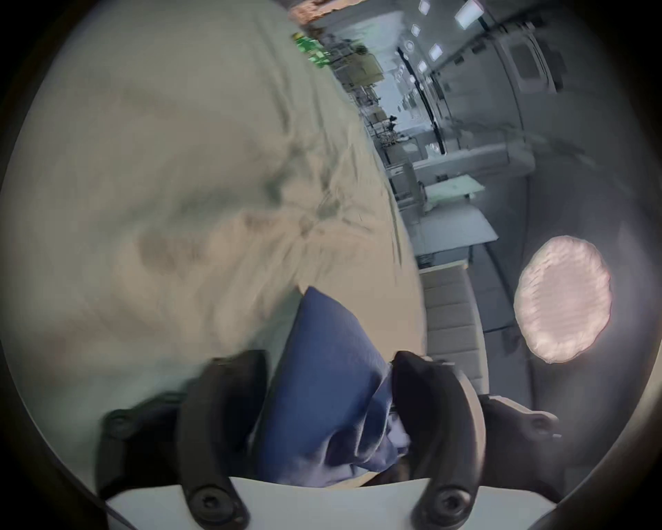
By my estimate, pixel [465, 170] is 4.54m from the camera.
Of pixel [431, 224] and pixel [389, 223], the more distant from the viewpoint is pixel [431, 224].
From the viewpoint of this photo, pixel [472, 224] is 2.86m away.
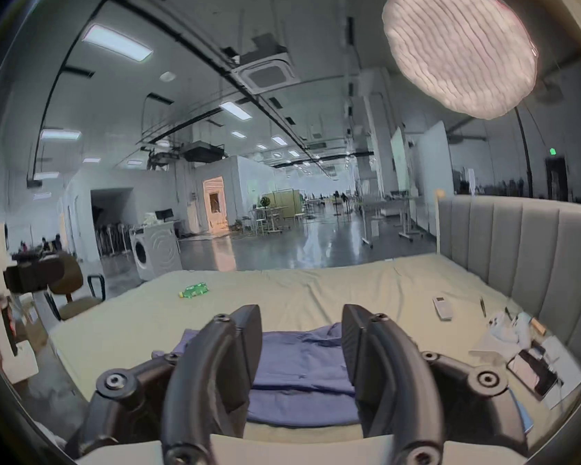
By my estimate, pixel [378, 131] is 4.42m from the camera.
Of pixel [432, 346] and pixel [224, 106], the more distant from the viewpoint is pixel [224, 106].
From the viewpoint of this photo, pixel [288, 356] is 0.50m away.
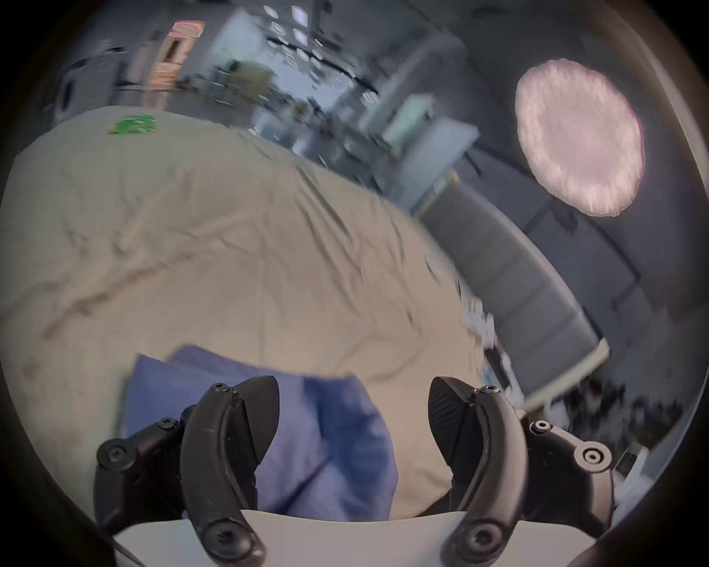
By my estimate, pixel [395, 136] is 3.31m from the camera.
Of pixel [470, 294] and pixel [319, 376], the more distant from the viewpoint is pixel [470, 294].
From the viewpoint of this photo, pixel [334, 382] is 0.22m away.
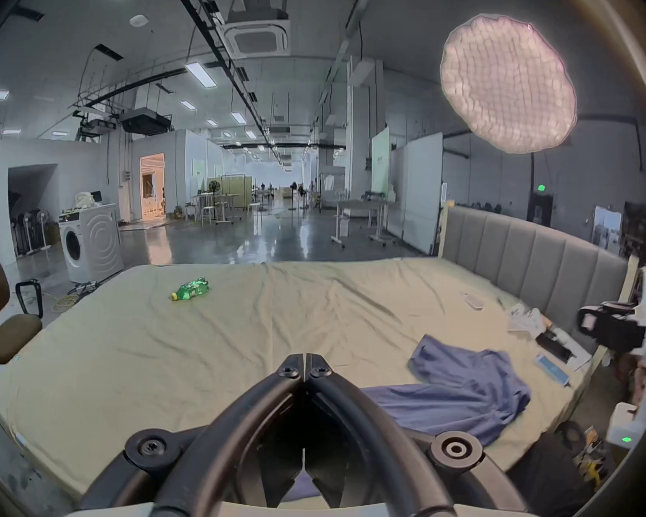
By my estimate, pixel [217, 97] is 5.30m from the camera.
Of pixel [136, 402] and pixel [447, 227], the more distant from the viewpoint is pixel [447, 227].
From the viewpoint of this photo, pixel [215, 225] is 5.05m away.
